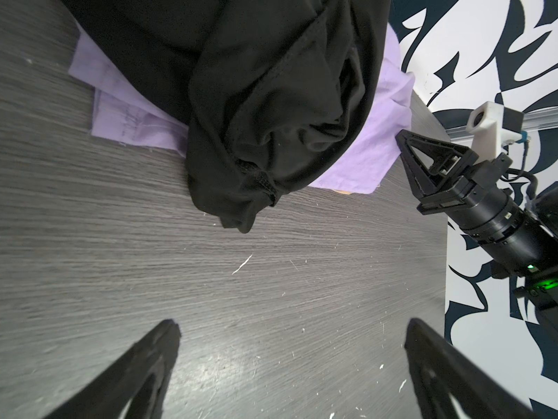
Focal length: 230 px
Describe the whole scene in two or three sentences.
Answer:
Black and lavender fabrics lie bunched together on a grey, wood-grain surface with some scratches. A black robot arm with a gripper and a small white device mounted on it reaches in from the right, in front of a bold black-and-white patterned backdrop. Dark gripper fingers are visible at the bottom of the view.
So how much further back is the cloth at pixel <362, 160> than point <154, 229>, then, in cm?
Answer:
About 12.0 centimetres
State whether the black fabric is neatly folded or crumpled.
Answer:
The black fabric is crumpled, with loose folds and creases.
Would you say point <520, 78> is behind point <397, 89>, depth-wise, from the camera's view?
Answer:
Yes
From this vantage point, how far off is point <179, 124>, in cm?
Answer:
About 16.0 centimetres
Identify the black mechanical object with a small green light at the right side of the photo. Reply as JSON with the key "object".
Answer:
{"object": "robot arm with a gripper"}
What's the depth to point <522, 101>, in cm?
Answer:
About 54.5 centimetres
